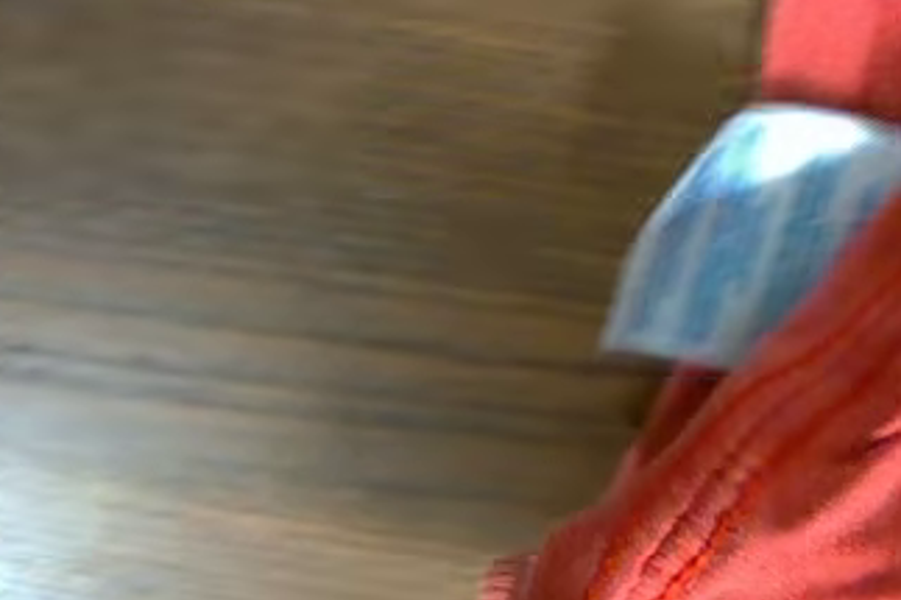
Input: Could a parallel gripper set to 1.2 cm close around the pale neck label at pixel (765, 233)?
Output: no
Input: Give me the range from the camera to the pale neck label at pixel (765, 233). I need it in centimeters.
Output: 11.7 cm
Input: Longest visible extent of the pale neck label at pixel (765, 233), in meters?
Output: 0.041 m
